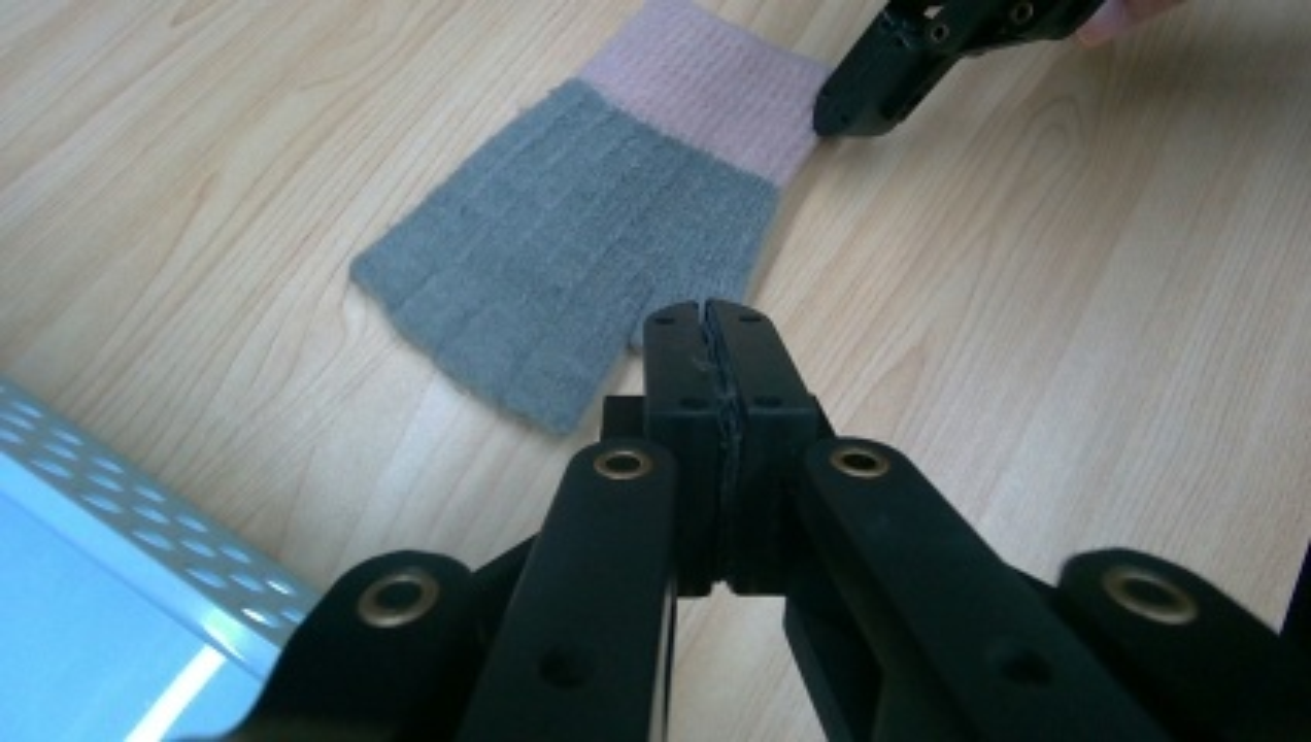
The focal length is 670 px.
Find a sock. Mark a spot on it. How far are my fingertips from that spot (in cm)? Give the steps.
Where the fingertips would meet: at (712, 415), depth ≈ 11.4 cm
Sock: at (598, 233), depth ≈ 21.2 cm
Forward = object depth - fingertip depth = 21.2 - 11.4 = 9.8 cm
Right of the fingertips ≈ -2.8 cm
Down from the fingertips ≈ -5.1 cm
Distance = √(forward² + right² + down²) = √(9.8² + (-2.8)² + (-5.1)²) = 11.4 cm
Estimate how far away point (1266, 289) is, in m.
0.220
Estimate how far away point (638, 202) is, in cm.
21.5
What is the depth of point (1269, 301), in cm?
21.9
